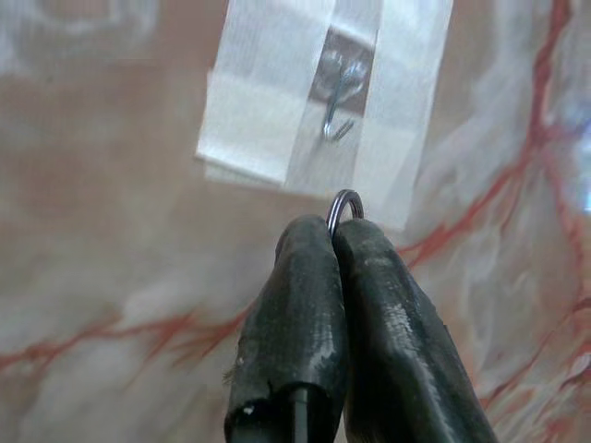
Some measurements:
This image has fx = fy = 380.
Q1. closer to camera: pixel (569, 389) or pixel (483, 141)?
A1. pixel (483, 141)

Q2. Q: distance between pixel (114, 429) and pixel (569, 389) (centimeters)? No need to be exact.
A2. roughly 38 cm

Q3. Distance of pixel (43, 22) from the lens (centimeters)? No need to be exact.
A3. roughly 9 cm

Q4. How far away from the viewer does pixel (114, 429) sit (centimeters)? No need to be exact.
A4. roughly 14 cm

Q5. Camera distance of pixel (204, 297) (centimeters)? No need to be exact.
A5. roughly 13 cm

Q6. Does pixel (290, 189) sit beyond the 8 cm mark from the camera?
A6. yes

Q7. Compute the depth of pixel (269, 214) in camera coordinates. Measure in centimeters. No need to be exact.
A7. roughly 13 cm

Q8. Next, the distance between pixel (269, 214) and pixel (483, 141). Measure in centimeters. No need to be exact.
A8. roughly 11 cm

